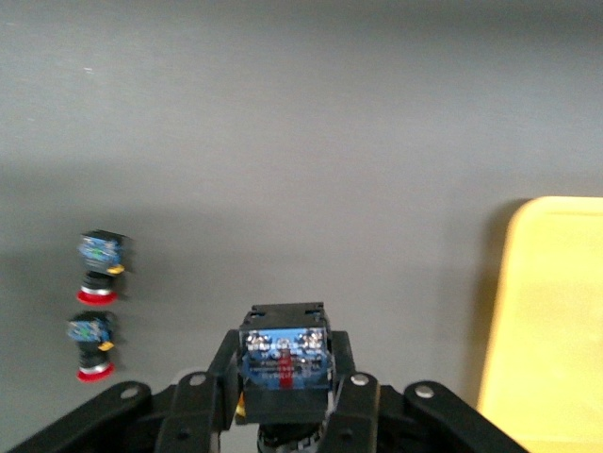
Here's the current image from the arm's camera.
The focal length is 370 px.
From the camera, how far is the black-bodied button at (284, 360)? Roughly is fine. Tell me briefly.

The camera sees the black-bodied button at (284, 360) at a depth of 134 millimetres.

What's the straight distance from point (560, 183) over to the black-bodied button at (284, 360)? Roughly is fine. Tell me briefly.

The distance separating point (560, 183) and the black-bodied button at (284, 360) is roughly 378 millimetres.

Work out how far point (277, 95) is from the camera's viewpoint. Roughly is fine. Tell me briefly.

Seen from the camera, point (277, 95) lies at a depth of 369 millimetres.

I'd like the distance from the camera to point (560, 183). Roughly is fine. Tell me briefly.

Point (560, 183) sits 377 millimetres from the camera.

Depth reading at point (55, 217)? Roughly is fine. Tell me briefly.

Measured from the camera, point (55, 217) is 410 millimetres away.

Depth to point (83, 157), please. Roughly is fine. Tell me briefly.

Along the camera's viewing axis, point (83, 157) is 392 millimetres out.

